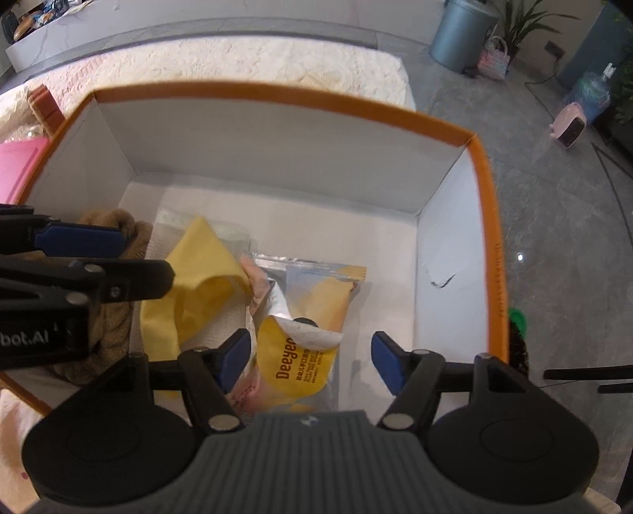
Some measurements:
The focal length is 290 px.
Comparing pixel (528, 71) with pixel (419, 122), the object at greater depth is pixel (528, 71).
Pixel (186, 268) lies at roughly 168 millimeters from the camera.
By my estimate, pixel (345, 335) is 220 millimeters from the camera.
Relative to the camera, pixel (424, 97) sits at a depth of 972 millimeters.
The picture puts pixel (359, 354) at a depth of 216 millimeters.
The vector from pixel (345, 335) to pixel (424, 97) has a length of 1126 millimeters.
